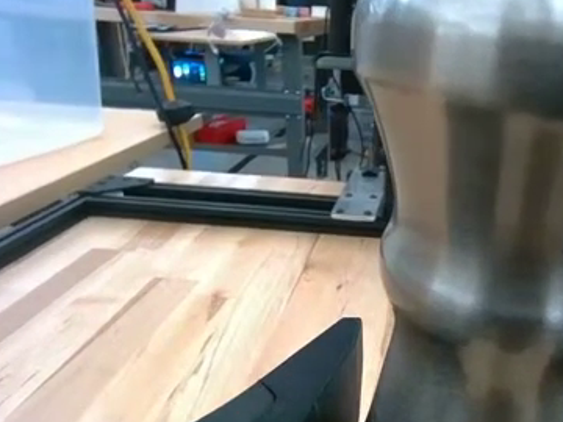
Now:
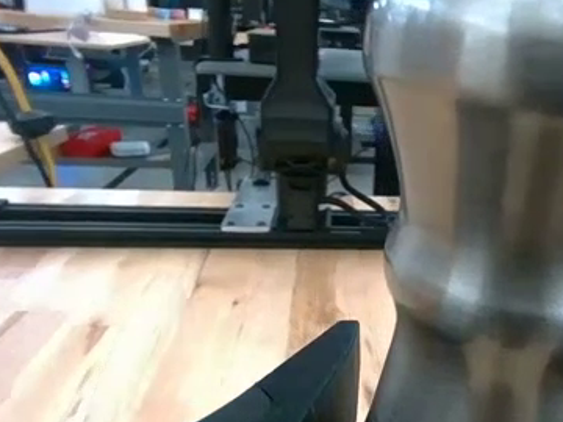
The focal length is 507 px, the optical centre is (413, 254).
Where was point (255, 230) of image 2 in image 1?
[362, 219]
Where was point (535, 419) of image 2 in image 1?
on the gripper
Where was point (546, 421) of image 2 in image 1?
on the gripper
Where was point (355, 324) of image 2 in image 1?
on the gripper
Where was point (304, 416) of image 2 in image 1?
on the gripper
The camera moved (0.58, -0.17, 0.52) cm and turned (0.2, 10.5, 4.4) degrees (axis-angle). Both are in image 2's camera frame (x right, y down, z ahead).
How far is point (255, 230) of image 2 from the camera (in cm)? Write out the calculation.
Match in image 1: (362, 219)
Lens distortion: small
Corrected for the turn = (362, 219) rotated by (-0.2, -10.5, -4.4) degrees = (263, 227)
Shift in x = 263 − 255 = 8 px, too small to triangulate
Estimated depth ≈ 44.5 cm
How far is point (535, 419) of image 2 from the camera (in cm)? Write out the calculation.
Match in image 1: it moves with the camera, so can't triangulate
Estimated depth ≈ 6.6 cm
